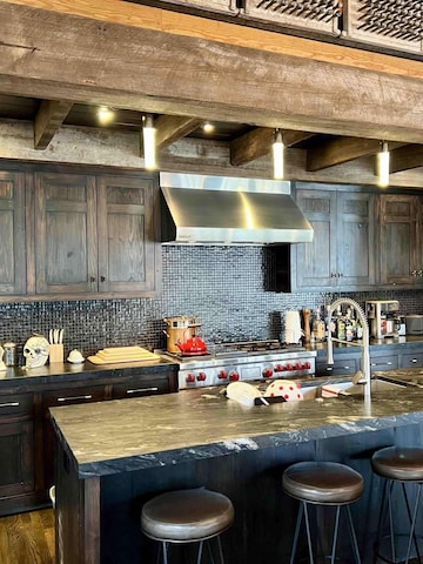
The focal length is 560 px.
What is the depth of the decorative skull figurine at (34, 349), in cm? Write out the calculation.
Endpoints: (35, 334), (35, 368)
Physical size ≈ 25.2 cm
Apparent size = 368 − 334 = 34 px
Distance = focal length × physical size ÷ apparent size = 560 × 25.2 ÷ 34 = 415.1 cm
